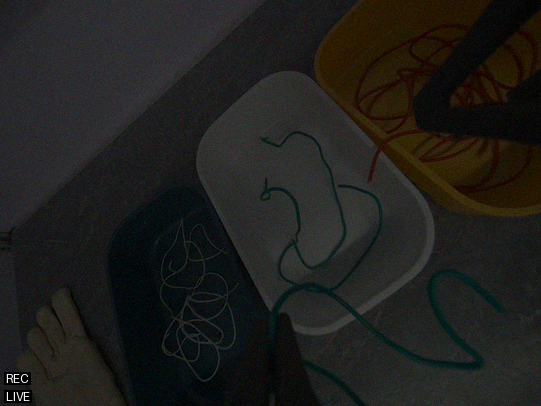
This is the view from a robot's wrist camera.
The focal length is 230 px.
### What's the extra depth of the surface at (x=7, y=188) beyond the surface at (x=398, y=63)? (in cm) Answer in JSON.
{"value_cm": 14.9}

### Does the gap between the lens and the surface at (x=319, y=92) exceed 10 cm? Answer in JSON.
{"value": true}

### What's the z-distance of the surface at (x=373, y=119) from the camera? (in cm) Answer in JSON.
{"value_cm": 27.5}

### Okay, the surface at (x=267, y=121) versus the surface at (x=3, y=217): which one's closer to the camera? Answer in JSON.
{"value": "surface at (x=267, y=121)"}

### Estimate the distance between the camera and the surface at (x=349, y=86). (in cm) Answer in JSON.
{"value_cm": 29.5}

